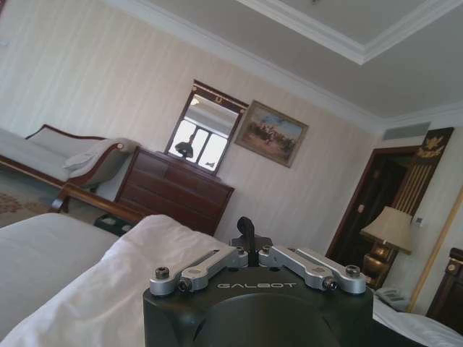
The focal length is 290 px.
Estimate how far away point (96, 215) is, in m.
3.074
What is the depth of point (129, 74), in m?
3.488
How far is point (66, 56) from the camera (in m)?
3.398
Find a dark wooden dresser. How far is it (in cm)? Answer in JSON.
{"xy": [160, 184], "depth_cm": 312.0}
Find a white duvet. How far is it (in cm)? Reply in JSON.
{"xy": [97, 311], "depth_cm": 61.0}
